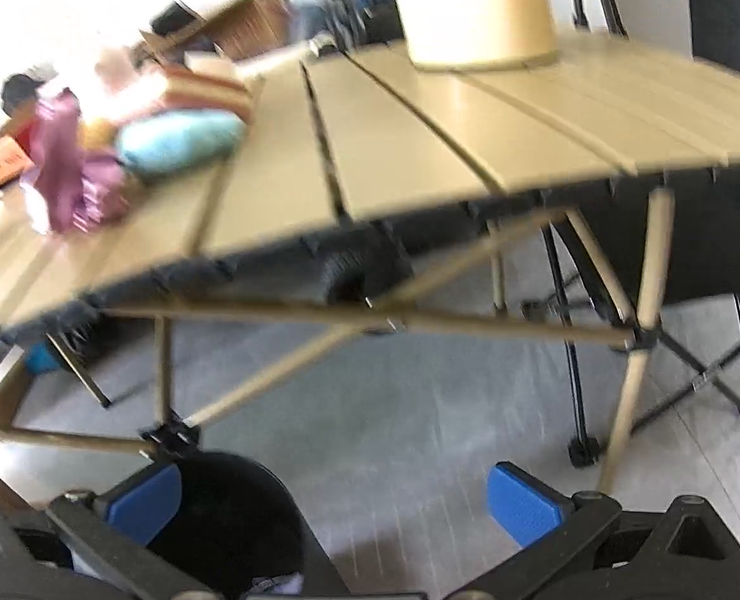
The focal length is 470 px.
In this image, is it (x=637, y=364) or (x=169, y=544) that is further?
(x=169, y=544)

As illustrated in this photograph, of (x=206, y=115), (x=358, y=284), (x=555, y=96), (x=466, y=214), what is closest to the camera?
(x=466, y=214)

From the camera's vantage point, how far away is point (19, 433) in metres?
0.318

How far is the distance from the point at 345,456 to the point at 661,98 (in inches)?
24.10

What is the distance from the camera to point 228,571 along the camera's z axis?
0.474 metres

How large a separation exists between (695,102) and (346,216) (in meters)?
0.255

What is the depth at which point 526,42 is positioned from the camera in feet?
1.133

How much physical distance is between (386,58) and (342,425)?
0.535 m

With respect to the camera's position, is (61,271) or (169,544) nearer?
(61,271)

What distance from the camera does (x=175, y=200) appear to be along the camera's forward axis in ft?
0.774

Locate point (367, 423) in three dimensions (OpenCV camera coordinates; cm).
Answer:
(-0.4, 19.2, 71.9)

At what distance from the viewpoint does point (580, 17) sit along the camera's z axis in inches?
33.97

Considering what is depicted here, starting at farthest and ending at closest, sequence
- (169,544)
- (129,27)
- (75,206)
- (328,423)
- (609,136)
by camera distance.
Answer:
(129,27) → (328,423) → (169,544) → (75,206) → (609,136)

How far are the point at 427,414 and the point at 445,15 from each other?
0.557 m

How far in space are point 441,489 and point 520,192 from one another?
526 mm

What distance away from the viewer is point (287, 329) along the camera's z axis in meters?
0.956

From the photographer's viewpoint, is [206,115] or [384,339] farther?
[384,339]

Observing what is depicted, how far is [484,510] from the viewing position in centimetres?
56.0

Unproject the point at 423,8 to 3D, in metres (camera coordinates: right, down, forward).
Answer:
(0.049, -0.253, 0.351)

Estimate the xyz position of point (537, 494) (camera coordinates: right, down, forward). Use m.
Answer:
(0.041, 0.045, 0.100)

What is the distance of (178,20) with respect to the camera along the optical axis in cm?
86.1

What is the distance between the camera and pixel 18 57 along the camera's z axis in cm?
91.2

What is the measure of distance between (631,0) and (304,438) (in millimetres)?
2253
